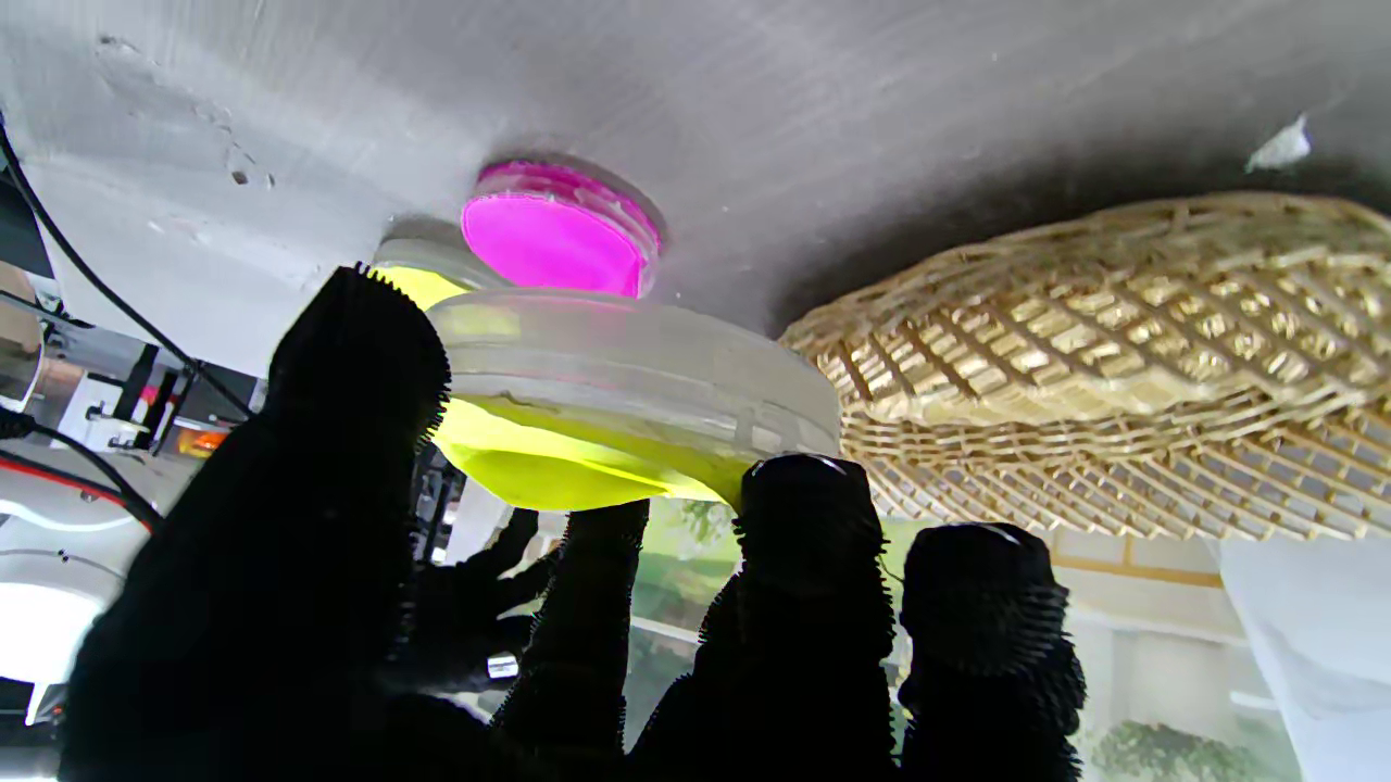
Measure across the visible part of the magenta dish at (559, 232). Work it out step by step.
Physical size ≈ 8.7 cm
Edges: (462, 215), (658, 241)
Apparent size = √((658 - 462)² + (241 - 215)²) = 198 px
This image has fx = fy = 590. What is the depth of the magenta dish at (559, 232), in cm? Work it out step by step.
Distance from the camera = focal length · physical size / apparent size = 590 · 8.7 / 198 = 25.9 cm
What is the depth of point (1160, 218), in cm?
18.3
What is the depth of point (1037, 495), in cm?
35.5
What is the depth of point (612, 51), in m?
0.182
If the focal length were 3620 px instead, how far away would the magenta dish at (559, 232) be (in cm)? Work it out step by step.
Distance from the camera = focal length · physical size / apparent size = 3620 · 8.7 / 198 = 159.1 cm
